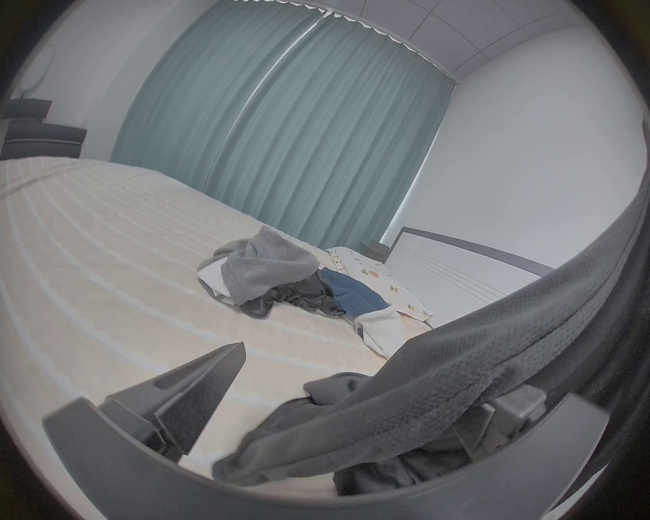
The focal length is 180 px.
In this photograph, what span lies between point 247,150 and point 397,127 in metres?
1.40

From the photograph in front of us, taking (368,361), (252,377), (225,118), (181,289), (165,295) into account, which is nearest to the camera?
(252,377)

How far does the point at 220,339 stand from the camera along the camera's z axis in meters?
0.22

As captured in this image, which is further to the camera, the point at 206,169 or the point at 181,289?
the point at 206,169

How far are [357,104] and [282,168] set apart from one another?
92.2 centimetres

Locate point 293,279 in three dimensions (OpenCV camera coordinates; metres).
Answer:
(-0.067, 0.043, 0.376)

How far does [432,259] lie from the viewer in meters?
0.86

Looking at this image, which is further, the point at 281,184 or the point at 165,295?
the point at 281,184

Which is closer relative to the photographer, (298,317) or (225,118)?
(298,317)

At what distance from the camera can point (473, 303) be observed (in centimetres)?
54.6

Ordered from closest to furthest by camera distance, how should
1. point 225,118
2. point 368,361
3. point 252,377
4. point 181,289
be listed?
point 252,377, point 181,289, point 368,361, point 225,118

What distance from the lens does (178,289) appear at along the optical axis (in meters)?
0.25

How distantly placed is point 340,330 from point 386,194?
1499mm

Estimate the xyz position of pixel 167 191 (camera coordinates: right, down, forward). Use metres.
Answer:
(-0.809, -0.353, 0.679)

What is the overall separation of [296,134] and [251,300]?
1.53m

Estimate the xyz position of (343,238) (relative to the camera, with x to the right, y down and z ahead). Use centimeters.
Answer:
(17.9, -19.9, 165.2)

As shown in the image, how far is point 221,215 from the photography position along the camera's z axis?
799mm

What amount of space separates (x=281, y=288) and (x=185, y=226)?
0.40 metres

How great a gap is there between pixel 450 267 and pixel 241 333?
2.891 feet

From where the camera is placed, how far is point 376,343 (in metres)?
0.37

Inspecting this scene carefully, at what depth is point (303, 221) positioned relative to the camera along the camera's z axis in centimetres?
152.7

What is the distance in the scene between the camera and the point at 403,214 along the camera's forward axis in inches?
57.04

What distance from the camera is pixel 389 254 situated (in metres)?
1.30
